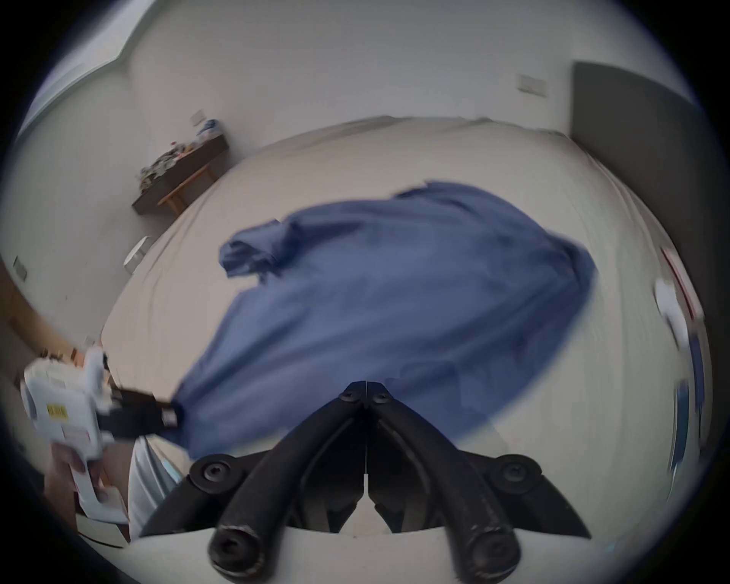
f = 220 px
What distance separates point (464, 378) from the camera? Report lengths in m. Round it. Depth: 0.20 m.
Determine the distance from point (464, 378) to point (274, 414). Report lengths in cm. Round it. That's roughly 21 cm.
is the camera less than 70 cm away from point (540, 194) Yes
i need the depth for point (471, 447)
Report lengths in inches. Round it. 6 in.
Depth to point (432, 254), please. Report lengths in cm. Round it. About 29 cm.
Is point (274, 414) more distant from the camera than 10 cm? Yes
